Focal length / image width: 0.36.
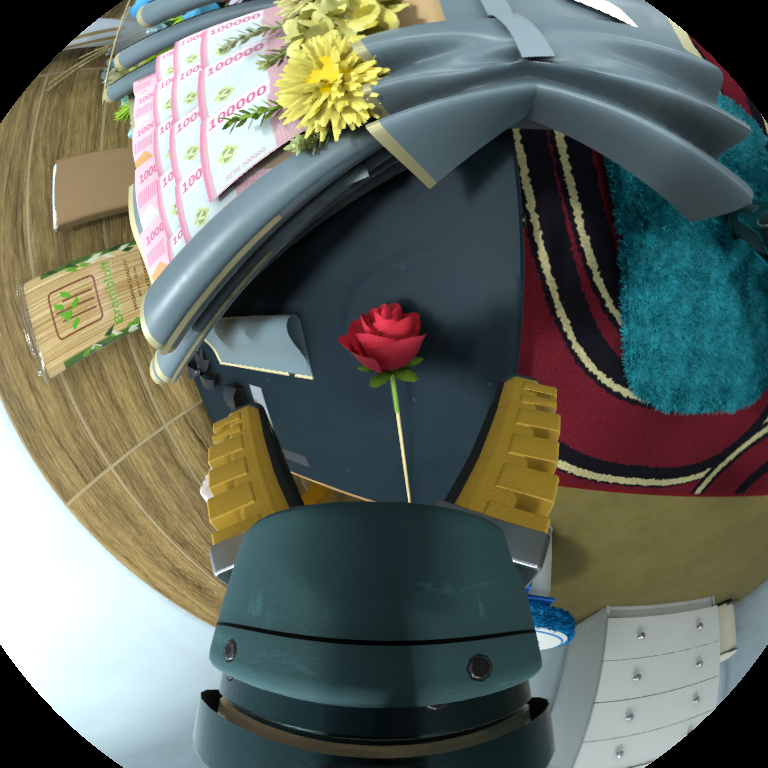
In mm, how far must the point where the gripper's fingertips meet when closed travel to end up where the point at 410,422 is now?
136

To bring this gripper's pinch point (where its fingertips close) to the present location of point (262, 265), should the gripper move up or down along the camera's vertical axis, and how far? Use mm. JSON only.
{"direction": "up", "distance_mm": 88}

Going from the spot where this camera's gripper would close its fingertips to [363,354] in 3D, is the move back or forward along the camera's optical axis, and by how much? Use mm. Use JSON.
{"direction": "forward", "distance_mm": 76}

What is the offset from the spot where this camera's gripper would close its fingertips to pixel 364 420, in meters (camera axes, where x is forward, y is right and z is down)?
(0.158, -0.018, 0.019)

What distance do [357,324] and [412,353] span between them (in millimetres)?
48

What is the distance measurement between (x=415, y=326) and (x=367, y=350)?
4.1 cm

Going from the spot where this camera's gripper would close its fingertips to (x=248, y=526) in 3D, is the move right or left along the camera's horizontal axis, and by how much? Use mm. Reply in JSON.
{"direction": "left", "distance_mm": 33}

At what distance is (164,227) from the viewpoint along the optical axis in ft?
0.443

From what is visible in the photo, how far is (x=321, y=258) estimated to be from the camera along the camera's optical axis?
0.208 meters

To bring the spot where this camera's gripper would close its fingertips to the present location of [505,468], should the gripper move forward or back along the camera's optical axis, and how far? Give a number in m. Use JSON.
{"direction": "back", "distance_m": 0.052}

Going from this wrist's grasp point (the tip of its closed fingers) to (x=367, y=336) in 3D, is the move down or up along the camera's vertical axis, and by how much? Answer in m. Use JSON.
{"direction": "up", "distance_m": 0.046}

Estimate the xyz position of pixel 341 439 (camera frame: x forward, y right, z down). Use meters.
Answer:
(0.306, -0.047, 0.062)

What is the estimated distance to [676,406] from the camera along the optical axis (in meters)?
0.307

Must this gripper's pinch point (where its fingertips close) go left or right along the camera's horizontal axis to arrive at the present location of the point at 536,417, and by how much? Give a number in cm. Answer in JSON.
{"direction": "right", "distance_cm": 5.0}

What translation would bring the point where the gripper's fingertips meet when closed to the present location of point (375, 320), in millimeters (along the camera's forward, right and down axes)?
(57, -4, -57)

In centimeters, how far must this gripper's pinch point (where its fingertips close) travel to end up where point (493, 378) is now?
11.5

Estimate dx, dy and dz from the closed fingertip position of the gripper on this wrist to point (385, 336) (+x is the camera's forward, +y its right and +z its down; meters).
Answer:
(0.051, 0.002, -0.046)

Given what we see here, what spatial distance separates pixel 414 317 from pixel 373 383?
54mm

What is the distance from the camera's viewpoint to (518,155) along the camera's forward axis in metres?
0.295

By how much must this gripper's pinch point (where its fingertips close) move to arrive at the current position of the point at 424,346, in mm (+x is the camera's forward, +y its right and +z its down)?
(91, 32, -45)
